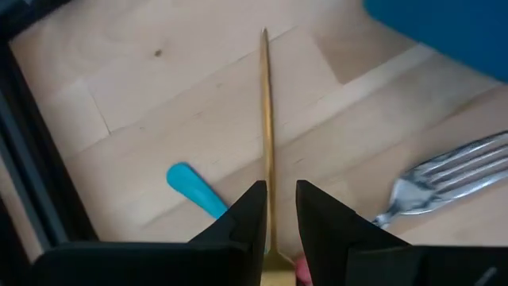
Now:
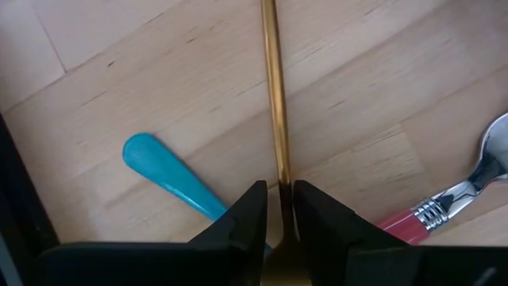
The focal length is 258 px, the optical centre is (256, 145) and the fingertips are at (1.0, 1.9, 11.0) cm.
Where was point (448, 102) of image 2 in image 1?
[373, 161]
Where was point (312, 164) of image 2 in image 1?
[286, 199]
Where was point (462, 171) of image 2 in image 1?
[383, 206]
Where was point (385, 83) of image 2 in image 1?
[336, 141]
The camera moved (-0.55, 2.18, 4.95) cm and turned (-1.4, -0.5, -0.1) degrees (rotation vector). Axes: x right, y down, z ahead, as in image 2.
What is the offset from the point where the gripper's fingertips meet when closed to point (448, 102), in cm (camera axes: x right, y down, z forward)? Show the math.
Match in image 1: (373, 161)
Lens distortion: small
Corrected for the turn = (373, 161) rotated by (1.4, 0.5, 0.1) degrees = (376, 155)
Disparity in x = 376 − 448 = -72 px
Pixels from centre = 376 − 256 = 120 px
Depth = (focal length × move right − pixels from centre × move ahead) ÷ disparity = (258 × (-0.55) − 120 × 4.95) ÷ (-72) = (-141.9 − 594) ÷ (-72) = -735.9 ÷ (-72) = 10.2 cm
Right of the camera = (x − centre x) × depth ÷ focal length = (448 − 256) × 10.2 ÷ 258 = 7.6 cm
Down from the camera = (y − centre y) × depth ÷ focal length = (102 − 145) × 10.2 ÷ 258 = -1.7 cm
Offset = (right, down, depth) − fingertips = (7.6, -1.7, 10.2) − (1.0, 1.9, 11.0) = (6.6, -3.6, -0.8) cm
If I closed now, would that point be between the fingertips? no
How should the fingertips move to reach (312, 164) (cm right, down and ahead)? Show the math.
Match in image 1: (286, 199)
Lens distortion: small
Corrected for the turn = (286, 199) rotated by (1.4, 0.5, 0.1) degrees = (288, 193)
Disparity in y = 193 − 164 = 29 px
Pixels from centre = 193 − 145 = 48 px
Depth = (focal length × move down − pixels from centre × move ahead) ÷ disparity = (258 × 2.18 − 48 × 4.95) ÷ 29 = (562.44 − 237.6) ÷ 29 = 324.84 ÷ 29 = 11.2 cm
Right of the camera = (x − centre x) × depth ÷ focal length = (312 − 256) × 11.2 ÷ 258 = 2.4 cm
Down from the camera = (y − centre y) × depth ÷ focal length = (164 − 145) × 11.2 ÷ 258 = 0.8 cm
Offset = (right, down, depth) − fingertips = (2.4, 0.8, 11.2) − (1.0, 1.9, 11.0) = (1.4, -1.1, 0.2) cm
If I closed now, would that point be between the fingertips? maybe
